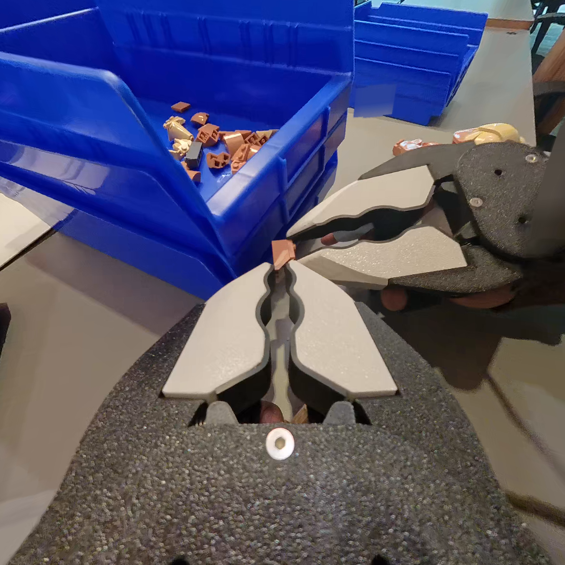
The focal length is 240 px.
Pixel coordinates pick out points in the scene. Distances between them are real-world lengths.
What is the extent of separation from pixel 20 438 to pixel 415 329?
317 mm

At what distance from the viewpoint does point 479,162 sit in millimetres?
133

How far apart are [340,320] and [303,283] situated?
0.027 m

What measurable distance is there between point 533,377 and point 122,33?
514 millimetres

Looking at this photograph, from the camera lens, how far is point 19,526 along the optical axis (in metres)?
0.146

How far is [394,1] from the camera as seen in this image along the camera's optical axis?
126.8cm

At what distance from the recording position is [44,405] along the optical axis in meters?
0.183

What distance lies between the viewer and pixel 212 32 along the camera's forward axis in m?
0.222

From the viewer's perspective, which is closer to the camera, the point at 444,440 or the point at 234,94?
the point at 444,440

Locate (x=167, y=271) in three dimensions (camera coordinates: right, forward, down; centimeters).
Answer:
(-9.7, 19.9, -0.9)

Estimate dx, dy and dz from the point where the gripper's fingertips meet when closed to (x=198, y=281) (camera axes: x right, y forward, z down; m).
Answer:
(-0.060, 0.028, 0.008)

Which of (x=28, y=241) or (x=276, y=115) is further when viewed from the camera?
(x=28, y=241)

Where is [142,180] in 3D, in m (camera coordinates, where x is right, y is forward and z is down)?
(-0.057, 0.096, -0.041)

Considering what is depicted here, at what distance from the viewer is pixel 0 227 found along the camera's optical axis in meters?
0.286

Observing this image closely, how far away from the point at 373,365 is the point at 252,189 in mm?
100

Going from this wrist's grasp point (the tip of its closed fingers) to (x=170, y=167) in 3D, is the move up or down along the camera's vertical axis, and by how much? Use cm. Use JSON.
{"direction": "up", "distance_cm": 3.1}

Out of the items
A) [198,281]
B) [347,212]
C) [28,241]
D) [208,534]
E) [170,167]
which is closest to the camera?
[208,534]

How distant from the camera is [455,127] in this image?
0.558 m

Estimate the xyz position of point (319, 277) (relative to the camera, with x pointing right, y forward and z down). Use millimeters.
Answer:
(18, 112, -2)

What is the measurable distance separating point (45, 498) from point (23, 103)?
0.224m

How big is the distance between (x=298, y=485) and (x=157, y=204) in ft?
0.377

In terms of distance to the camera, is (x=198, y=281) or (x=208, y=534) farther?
(x=198, y=281)

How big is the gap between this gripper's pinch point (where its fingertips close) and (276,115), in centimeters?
19.5

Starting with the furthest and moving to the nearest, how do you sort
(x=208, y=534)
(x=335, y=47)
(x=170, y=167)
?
(x=335, y=47) → (x=170, y=167) → (x=208, y=534)

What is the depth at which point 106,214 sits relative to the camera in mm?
150

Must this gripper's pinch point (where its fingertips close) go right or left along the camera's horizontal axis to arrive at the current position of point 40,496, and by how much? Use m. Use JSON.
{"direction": "left", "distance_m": 0.156}

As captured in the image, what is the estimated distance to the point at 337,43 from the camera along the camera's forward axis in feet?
0.621
